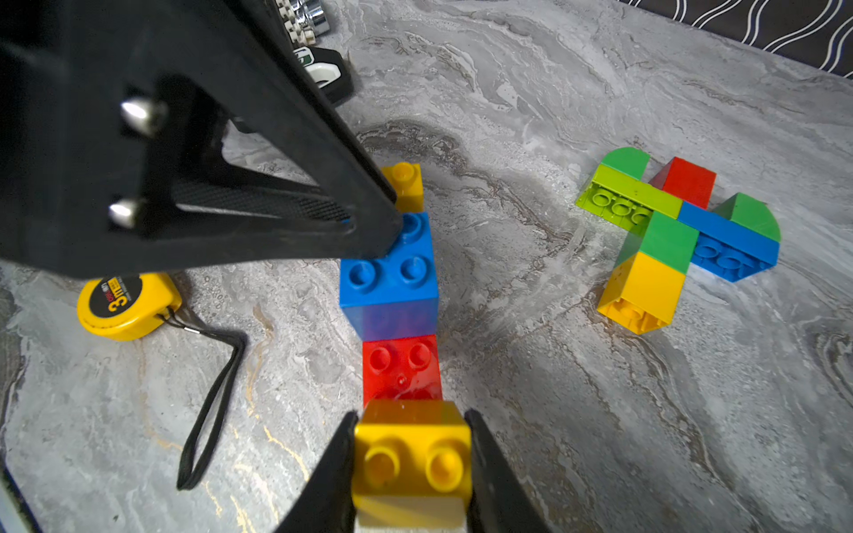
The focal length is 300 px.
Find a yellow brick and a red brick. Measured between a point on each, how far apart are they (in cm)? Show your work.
Yellow brick: at (405, 184), depth ≈ 12.3 cm
Red brick: at (401, 367), depth ≈ 11.6 cm
Offset in the image plane ≈ 6.8 cm
Depth offset = 12.3 − 11.6 = 0.7 cm
Total distance = √(offset in the image plane² + depth offset²) = √(6.8² + 0.7²) = 6.8 cm
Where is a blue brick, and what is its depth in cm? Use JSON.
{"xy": [390, 272], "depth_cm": 9.6}
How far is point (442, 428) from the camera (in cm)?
8.1
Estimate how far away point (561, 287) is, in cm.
23.6
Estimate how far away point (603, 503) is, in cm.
18.2
